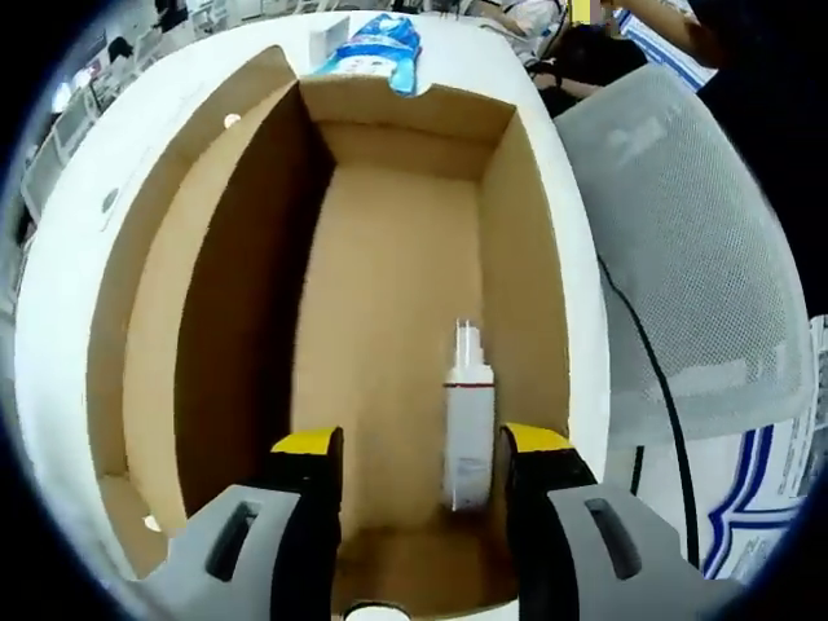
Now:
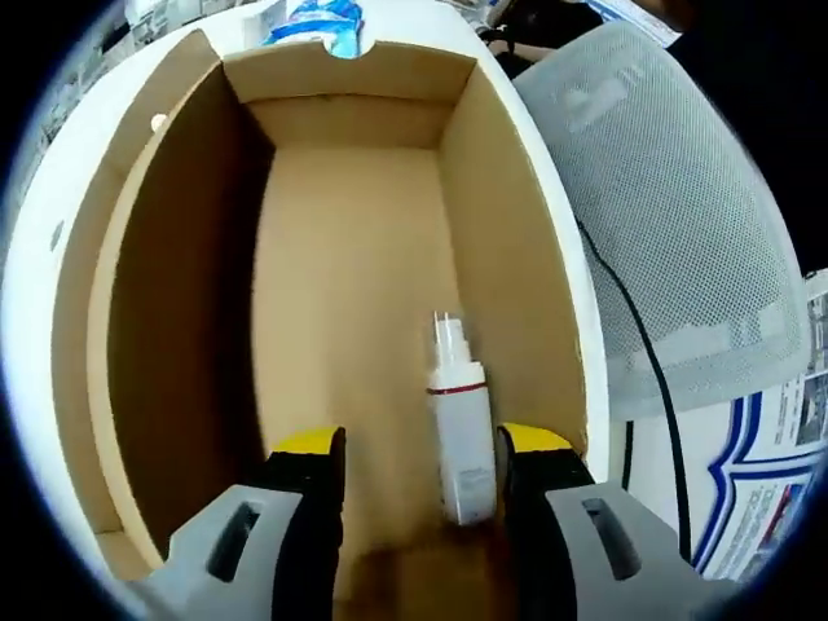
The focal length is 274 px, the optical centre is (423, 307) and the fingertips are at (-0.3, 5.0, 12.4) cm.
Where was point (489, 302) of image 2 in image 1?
[505, 316]
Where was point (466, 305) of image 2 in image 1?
[486, 319]
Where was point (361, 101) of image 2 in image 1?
[415, 133]
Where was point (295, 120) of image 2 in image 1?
[357, 143]
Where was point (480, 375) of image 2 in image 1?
[490, 377]
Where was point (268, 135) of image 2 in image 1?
[331, 152]
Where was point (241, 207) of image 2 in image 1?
[302, 213]
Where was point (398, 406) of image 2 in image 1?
[415, 400]
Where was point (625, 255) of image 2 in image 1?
[645, 290]
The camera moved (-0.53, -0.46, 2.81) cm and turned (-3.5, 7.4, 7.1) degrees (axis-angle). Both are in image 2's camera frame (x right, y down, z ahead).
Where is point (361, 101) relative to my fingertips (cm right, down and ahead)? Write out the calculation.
Match in image 1: (415, 133)
Lens distortion: too large to triangulate
Depth by eye ≈ 13.3 cm
Right of the camera ≈ -3.9 cm
Down from the camera ≈ -12.9 cm
Offset = (right, down, depth) - fingertips = (-3.9, -12.9, 13.3) - (-0.3, 5.0, 12.4) = (-3.6, -17.9, 0.9) cm
Is that point where the fingertips would close? no
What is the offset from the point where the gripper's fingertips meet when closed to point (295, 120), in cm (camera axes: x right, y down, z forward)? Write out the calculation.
Match in image 1: (357, 143)
Lens distortion: too large to triangulate
Depth by eye ≈ 13.5 cm
Right of the camera ≈ -8.5 cm
Down from the camera ≈ -12.3 cm
Offset = (right, down, depth) - fingertips = (-8.5, -12.3, 13.5) - (-0.3, 5.0, 12.4) = (-8.2, -17.3, 1.1) cm
Is that point where the fingertips would close? no
